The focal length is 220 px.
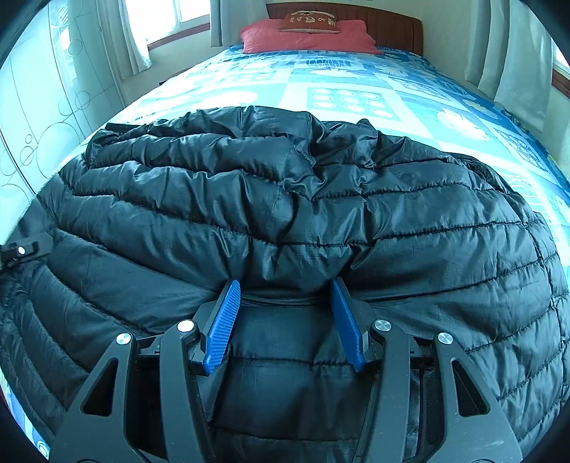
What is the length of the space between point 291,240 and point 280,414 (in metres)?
0.094

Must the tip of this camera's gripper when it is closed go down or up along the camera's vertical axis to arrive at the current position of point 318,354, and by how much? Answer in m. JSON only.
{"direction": "down", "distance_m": 0.029}

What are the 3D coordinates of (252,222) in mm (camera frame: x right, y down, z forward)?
(-19, -5, 122)

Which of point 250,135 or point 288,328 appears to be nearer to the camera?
point 288,328

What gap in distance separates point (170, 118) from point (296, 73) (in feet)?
1.187

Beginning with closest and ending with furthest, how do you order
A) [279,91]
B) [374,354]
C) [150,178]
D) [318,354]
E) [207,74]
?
[374,354] → [318,354] → [150,178] → [279,91] → [207,74]

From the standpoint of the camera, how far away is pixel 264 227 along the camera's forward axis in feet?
0.395

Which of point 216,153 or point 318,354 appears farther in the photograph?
point 216,153

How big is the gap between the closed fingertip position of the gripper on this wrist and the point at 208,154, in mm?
106

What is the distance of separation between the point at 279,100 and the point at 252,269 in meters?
0.355

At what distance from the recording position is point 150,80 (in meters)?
1.418

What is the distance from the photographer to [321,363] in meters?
0.101

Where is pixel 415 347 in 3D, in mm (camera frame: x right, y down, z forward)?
(48, 43, 63)

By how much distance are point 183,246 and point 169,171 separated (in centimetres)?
5.7

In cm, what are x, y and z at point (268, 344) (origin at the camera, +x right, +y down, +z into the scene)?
(-0.9, 6.2, 11.0)

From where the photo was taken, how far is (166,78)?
4.661ft

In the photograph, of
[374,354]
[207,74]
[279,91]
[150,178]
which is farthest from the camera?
[207,74]

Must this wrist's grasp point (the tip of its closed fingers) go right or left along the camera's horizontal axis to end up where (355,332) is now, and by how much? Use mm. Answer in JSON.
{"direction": "right", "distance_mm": 25}

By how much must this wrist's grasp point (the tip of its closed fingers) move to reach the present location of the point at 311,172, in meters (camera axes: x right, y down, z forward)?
(0.016, -0.076, 0.011)

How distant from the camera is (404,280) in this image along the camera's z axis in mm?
113

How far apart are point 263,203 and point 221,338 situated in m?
0.074

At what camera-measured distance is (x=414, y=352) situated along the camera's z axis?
0.061 meters

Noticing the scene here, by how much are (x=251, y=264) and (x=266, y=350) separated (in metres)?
0.049

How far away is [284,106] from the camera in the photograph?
33.4 cm

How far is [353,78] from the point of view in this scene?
0.448m

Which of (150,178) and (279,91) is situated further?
(279,91)

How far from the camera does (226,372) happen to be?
0.101 metres
